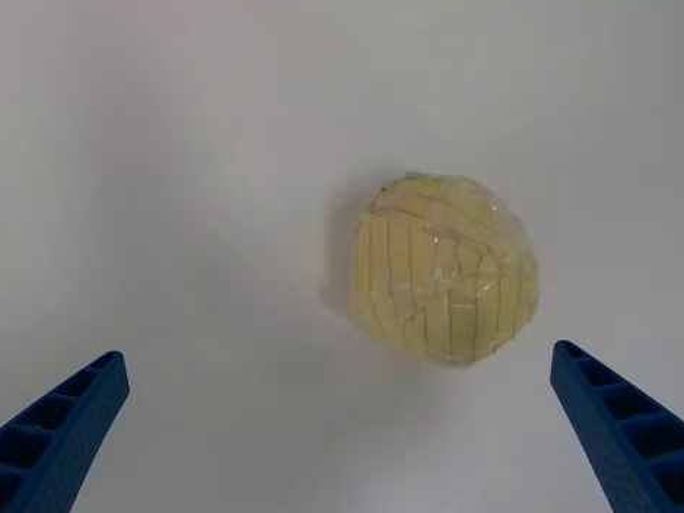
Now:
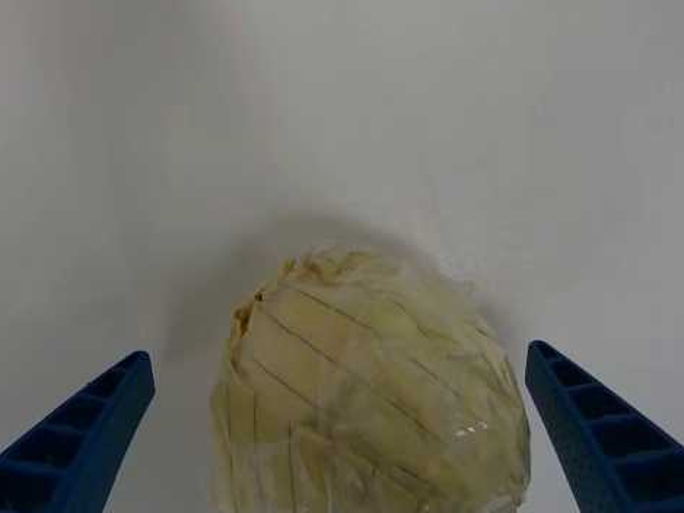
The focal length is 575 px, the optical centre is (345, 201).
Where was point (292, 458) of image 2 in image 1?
[411, 247]
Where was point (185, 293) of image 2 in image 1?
[322, 216]
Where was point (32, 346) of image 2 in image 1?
[228, 239]
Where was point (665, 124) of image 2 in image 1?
[618, 140]
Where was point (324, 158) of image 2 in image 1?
[408, 144]
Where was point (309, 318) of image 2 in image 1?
[418, 185]
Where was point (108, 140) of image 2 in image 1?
[281, 125]
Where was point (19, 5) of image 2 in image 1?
[235, 50]
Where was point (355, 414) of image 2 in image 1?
[446, 219]
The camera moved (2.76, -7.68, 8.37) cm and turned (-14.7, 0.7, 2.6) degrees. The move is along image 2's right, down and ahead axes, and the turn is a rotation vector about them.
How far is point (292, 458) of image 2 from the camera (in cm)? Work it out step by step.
Match in image 1: (411, 247)
Lens distortion: small
With the camera's turn undone = (411, 247) rotated by (14.7, -0.7, -2.6) degrees = (403, 95)
Disparity in y = 95 - 458 = -363 px
Pixels from centre = 95 - 201 = -106 px
Depth = (focal length × move down - pixels from centre × move ahead) / disparity = (575 × (-7.68) - (-106) × 8.37) / (-363) = (-4416 - (-887.22)) / (-363) = -3528.78 / (-363) = 9.7 cm
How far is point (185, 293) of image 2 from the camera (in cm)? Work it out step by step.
Match in image 1: (322, 216)
Lens distortion: small
With the camera's turn undone = (322, 216) rotated by (14.7, -0.7, -2.6) degrees = (312, 67)
Disparity in y = 67 - 293 = -226 px
Pixels from centre = 67 - 201 = -134 px
Depth = (focal length × move down - pixels from centre × move ahead) / disparity = (575 × (-7.68) - (-134) × 8.37) / (-226) = (-4416 - (-1121.58)) / (-226) = -3294.42 / (-226) = 14.6 cm
